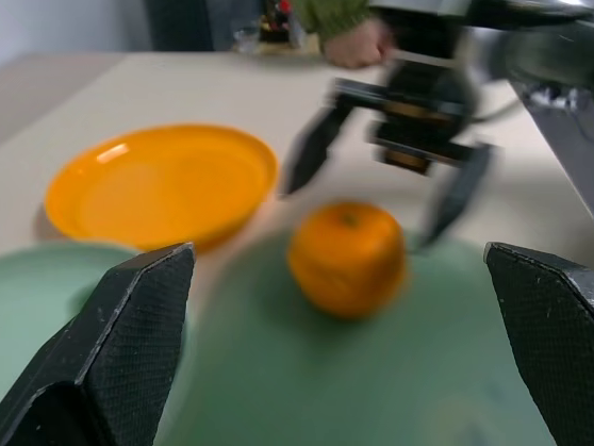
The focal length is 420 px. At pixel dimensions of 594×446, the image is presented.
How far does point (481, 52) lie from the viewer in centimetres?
27.5

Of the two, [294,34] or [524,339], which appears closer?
[524,339]

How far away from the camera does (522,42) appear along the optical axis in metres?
0.270

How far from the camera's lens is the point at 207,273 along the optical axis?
308 mm

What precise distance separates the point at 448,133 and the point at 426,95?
0.085 feet

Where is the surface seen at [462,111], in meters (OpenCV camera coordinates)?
(0.092, -0.062, 0.232)

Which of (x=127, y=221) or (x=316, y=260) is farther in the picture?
(x=127, y=221)

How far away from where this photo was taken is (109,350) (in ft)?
0.205

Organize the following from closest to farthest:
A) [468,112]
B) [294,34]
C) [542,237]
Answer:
[468,112] → [542,237] → [294,34]

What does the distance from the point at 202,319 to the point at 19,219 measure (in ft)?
0.758

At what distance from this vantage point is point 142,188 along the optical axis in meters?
0.398

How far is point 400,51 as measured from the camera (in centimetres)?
23.4

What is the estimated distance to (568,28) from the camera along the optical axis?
0.261 meters

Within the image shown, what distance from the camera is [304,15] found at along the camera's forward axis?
0.610m

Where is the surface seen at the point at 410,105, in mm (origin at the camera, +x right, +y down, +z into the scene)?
(64, -66, 235)

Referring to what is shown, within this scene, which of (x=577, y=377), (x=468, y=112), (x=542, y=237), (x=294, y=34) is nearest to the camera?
(x=577, y=377)

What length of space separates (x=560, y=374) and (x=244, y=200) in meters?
0.317

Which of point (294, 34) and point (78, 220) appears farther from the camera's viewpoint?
point (294, 34)

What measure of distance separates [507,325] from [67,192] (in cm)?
38.3

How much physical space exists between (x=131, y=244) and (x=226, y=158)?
14.3 centimetres

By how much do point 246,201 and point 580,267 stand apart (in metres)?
0.312

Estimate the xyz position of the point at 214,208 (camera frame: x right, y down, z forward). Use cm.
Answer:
(-7.2, -1.3, 36.7)

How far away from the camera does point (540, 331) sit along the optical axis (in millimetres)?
79
